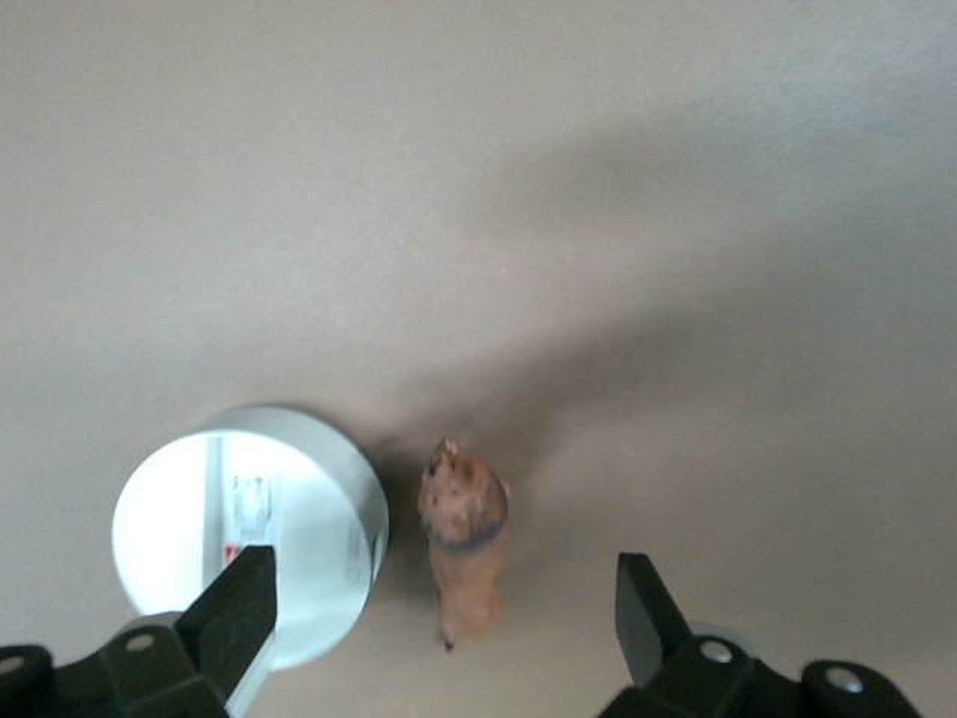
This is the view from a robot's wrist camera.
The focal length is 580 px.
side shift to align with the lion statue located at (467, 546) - 0.5cm right
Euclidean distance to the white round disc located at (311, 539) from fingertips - 10.7cm
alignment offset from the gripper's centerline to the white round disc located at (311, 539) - 6.4cm left, 2.0cm down
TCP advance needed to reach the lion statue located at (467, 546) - 4.0cm
